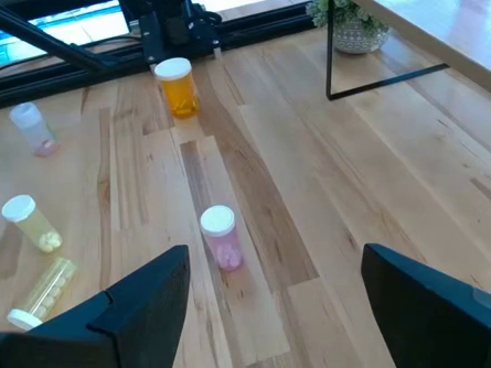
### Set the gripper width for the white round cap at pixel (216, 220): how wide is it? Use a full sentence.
To grasp the white round cap at pixel (216, 220), the gripper must open about 2.7 centimetres.

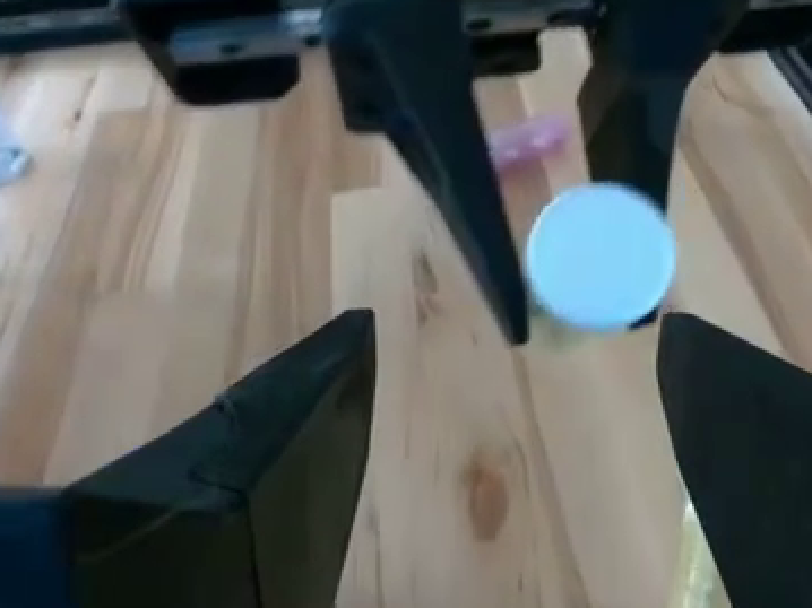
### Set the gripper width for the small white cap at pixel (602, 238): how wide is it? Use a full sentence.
To grasp the small white cap at pixel (602, 238), the gripper must open about 2.8 centimetres.

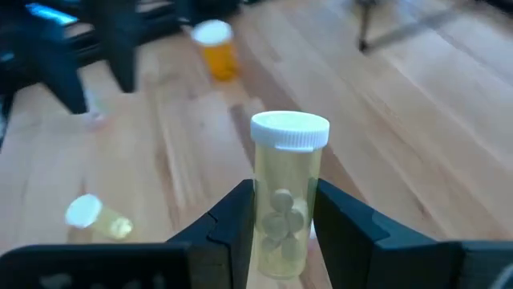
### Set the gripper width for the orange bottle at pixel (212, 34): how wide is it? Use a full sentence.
To grasp the orange bottle at pixel (212, 34), the gripper must open about 4.3 centimetres.

